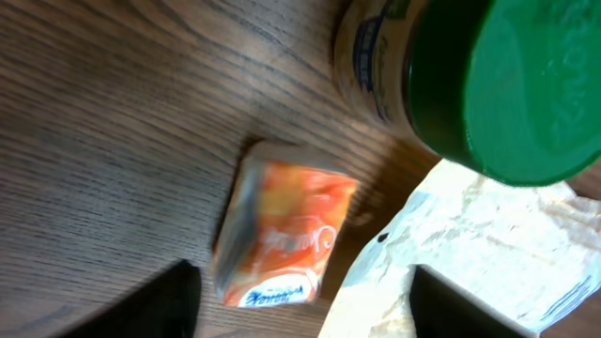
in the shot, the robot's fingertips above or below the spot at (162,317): above
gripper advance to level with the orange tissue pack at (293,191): 3 centimeters
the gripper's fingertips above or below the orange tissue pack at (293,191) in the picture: below
